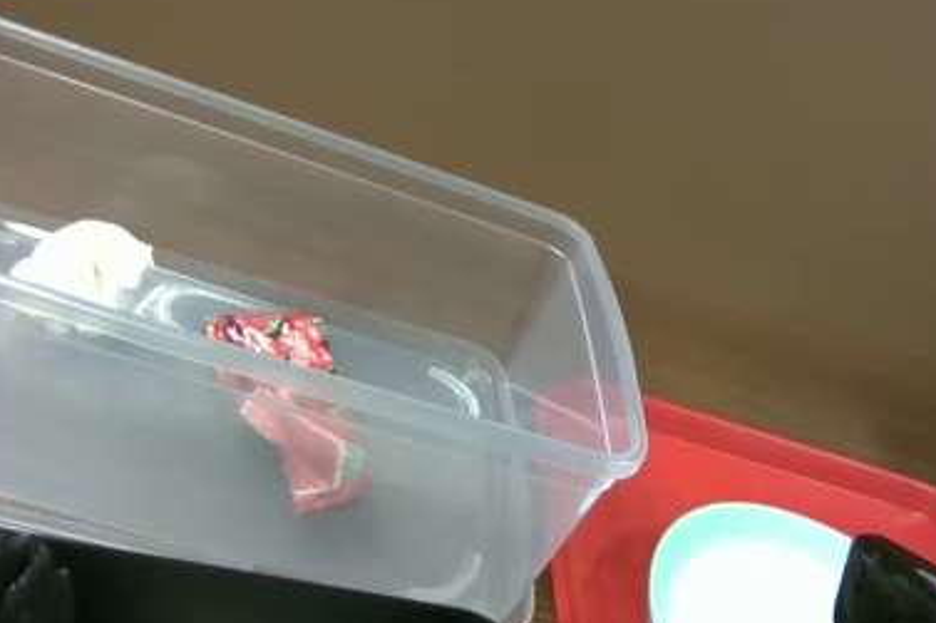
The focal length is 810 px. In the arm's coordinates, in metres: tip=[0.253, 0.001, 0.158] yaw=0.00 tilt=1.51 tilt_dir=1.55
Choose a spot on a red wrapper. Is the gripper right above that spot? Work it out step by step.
Red wrapper: pixel (294, 418)
Going straight down, the gripper lands: below the picture
Gap right in the picture ≈ -0.018 m
Gap up in the picture ≈ 0.121 m
Picture right, in the arm's axes = (cos(yaw), sin(yaw)) = (cos(0.00), sin(0.00)) = (1.000, 0.000)
Picture up, in the arm's axes = (-sin(yaw), cos(yaw)) = (0.000, 1.000)
Move = gap right · picture right + gap up · picture up = -0.018 · (1.000, 0.000) + 0.121 · (0.000, 1.000) = (-0.018, 0.121) m
Goal = tip + move = (0.253, 0.001) + (-0.018, 0.121) = (0.235, 0.122) m
Length of the move = √((-0.018)² + 0.121²) = 0.122 m
Lined up (within 0.02 m)? 0.122 ≥ 0.02, so no
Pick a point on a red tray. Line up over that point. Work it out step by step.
Red tray: pixel (713, 462)
Going straight down, the gripper lands: below the picture
Gap right in the picture ≈ 0.213 m
Gap up in the picture ≈ 0.276 m
Picture right, in the arm's axes = (cos(yaw), sin(yaw)) = (cos(0.00), sin(0.00)) = (1.000, 0.000)
Picture up, in the arm's axes = (-sin(yaw), cos(yaw)) = (0.000, 1.000)
Move = gap right · picture right + gap up · picture up = 0.213 · (1.000, 0.000) + 0.276 · (0.000, 1.000) = (0.213, 0.276) m
Goal = tip + move = (0.253, 0.001) + (0.213, 0.276) = (0.466, 0.277) m
Length of the move = √(0.213² + 0.276²) = 0.349 m
Lined up before moving (within 0.02 m)? 0.349 ≥ 0.02, so no
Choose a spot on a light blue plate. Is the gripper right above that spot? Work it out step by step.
Light blue plate: pixel (746, 567)
Going straight down, the gripper lands: below the picture
Gap right in the picture ≈ 0.205 m
Gap up in the picture ≈ 0.197 m
Picture right, in the arm's axes = (cos(yaw), sin(yaw)) = (cos(0.00), sin(0.00)) = (1.000, 0.000)
Picture up, in the arm's axes = (-sin(yaw), cos(yaw)) = (0.000, 1.000)
Move = gap right · picture right + gap up · picture up = 0.205 · (1.000, 0.000) + 0.197 · (0.000, 1.000) = (0.205, 0.197) m
Goal = tip + move = (0.253, 0.001) + (0.205, 0.197) = (0.458, 0.198) m
Length of the move = √(0.205² + 0.197²) = 0.284 m
Lined up (within 0.02 m)? 0.284 ≥ 0.02, so no
